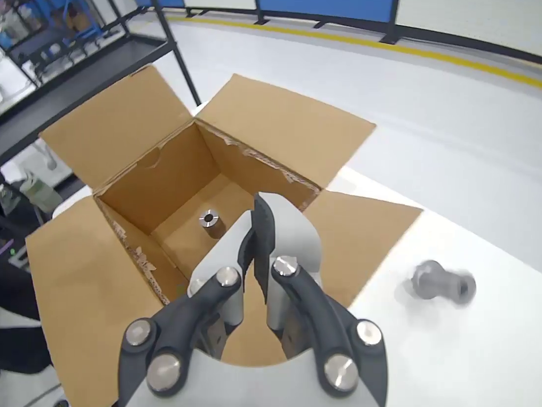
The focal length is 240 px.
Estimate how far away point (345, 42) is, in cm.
212.5
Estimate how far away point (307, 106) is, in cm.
37.8
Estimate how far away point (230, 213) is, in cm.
50.0
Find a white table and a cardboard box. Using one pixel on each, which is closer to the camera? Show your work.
White table: pixel (472, 359), depth ≈ 29.8 cm
Cardboard box: pixel (118, 135), depth ≈ 40.0 cm
Comparison: 29.8 < 40.0
Answer: white table
